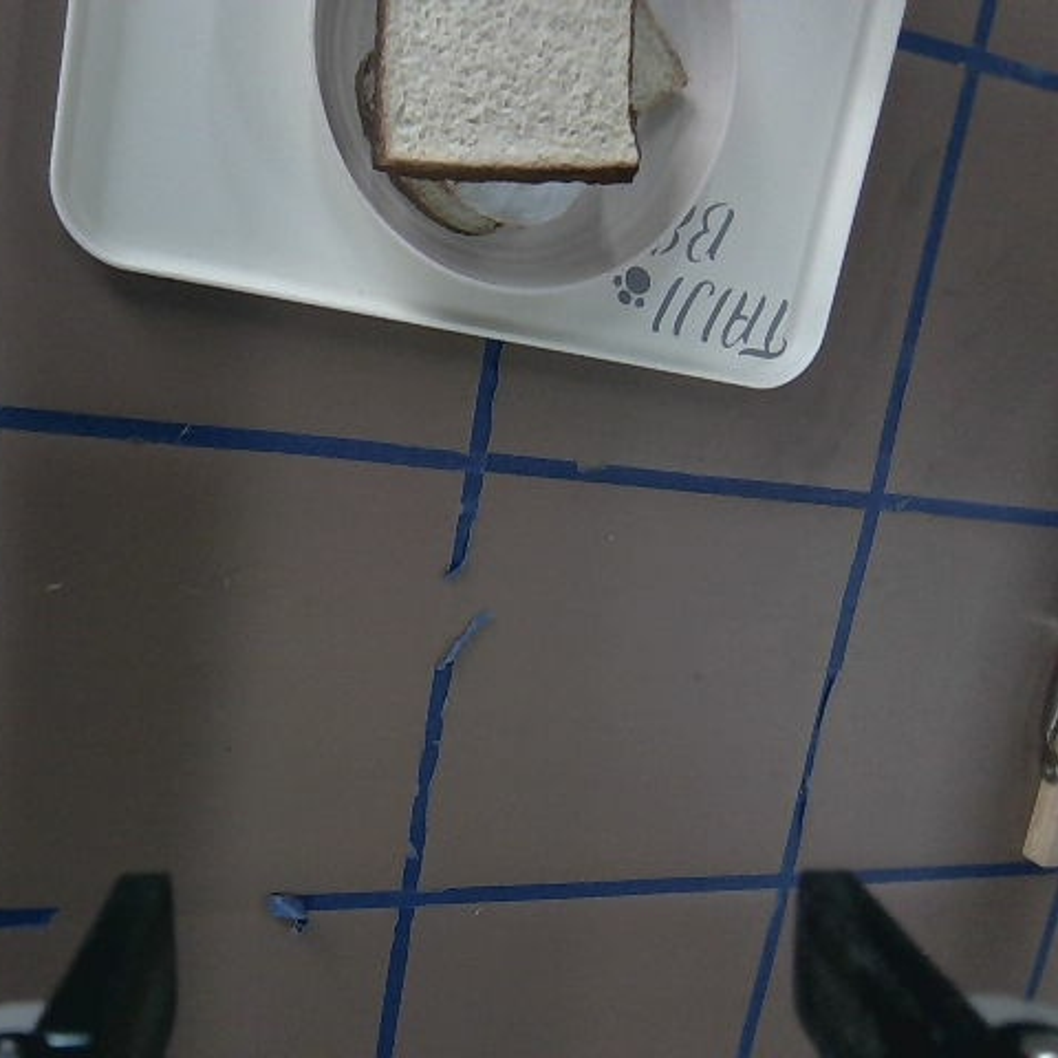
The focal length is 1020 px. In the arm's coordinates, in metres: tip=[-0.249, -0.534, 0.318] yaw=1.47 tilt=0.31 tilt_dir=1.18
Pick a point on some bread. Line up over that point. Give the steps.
Bread: pixel (494, 89)
Spot straight below the gripper: (216, 529)
Gap right in the picture ≈ 0.112 m
Gap up in the picture ≈ 0.179 m
Picture right, in the arm's axes = (cos(yaw), sin(yaw)) = (cos(1.47), sin(1.47)) = (0.101, 0.995)
Picture up, in the arm's axes = (-sin(yaw), cos(yaw)) = (-0.995, 0.101)
Move = gap right × picture right + gap up × picture up = 0.112 × (0.101, 0.995) + 0.179 × (-0.995, 0.101) = (-0.167, 0.130) m
New position = tip + move = (-0.249, -0.534) + (-0.167, 0.130) = (-0.416, -0.404) m
Distance to move = √((-0.167)² + 0.130²) = 0.212 m
Lined up already (within 0.02 m)? 0.212 ≥ 0.02, so no
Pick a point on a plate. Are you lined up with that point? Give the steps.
Plate: pixel (613, 221)
Spot straight below the gripper: (216, 529)
Gap right in the picture ≈ 0.191 m
Gap up in the picture ≈ 0.134 m
Picture right, in the arm's axes = (cos(yaw), sin(yaw)) = (cos(1.47), sin(1.47)) = (0.101, 0.995)
Picture up, in the arm's axes = (-sin(yaw), cos(yaw)) = (-0.995, 0.101)
Move = gap right × picture right + gap up × picture up = 0.191 × (0.101, 0.995) + 0.134 × (-0.995, 0.101) = (-0.114, 0.204) m
New position = tip + move = (-0.249, -0.534) + (-0.114, 0.204) = (-0.363, -0.330) m
Distance to move = √((-0.114)² + 0.204²) = 0.234 m
Lined up (within 0.02 m)? 0.234 ≥ 0.02, so no
